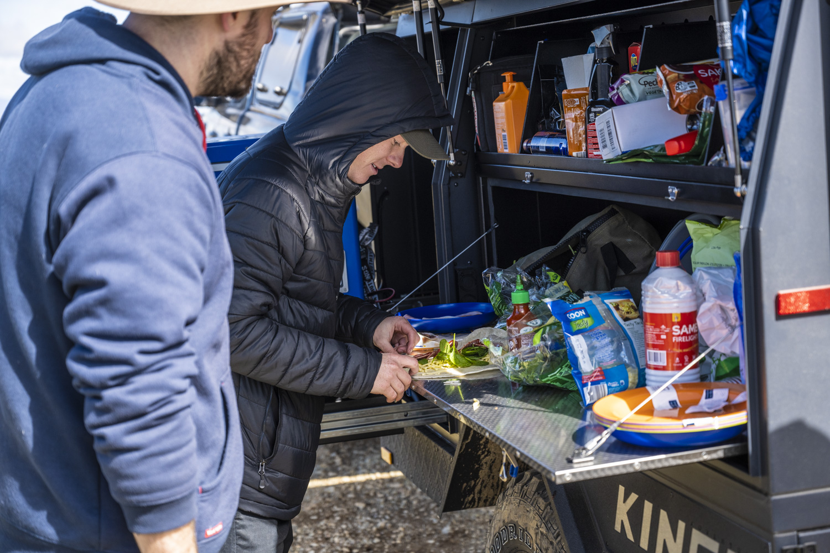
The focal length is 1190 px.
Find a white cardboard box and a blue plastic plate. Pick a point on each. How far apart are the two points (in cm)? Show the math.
White cardboard box: at (637, 126), depth ≈ 242.5 cm
Blue plastic plate: at (678, 437), depth ≈ 202.1 cm
Offset in the image plane ≈ 57.9 cm
Depth offset = 242.5 − 202.1 = 40.4 cm
Total distance = √(offset in the image plane² + depth offset²) = √(57.9² + 40.4²) = 70.6 cm
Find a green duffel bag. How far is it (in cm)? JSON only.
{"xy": [600, 253], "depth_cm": 295.8}
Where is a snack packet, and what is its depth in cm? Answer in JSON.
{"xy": [597, 349], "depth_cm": 234.0}
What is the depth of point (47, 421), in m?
1.826
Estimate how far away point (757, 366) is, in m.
1.966
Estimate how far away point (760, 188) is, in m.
1.956
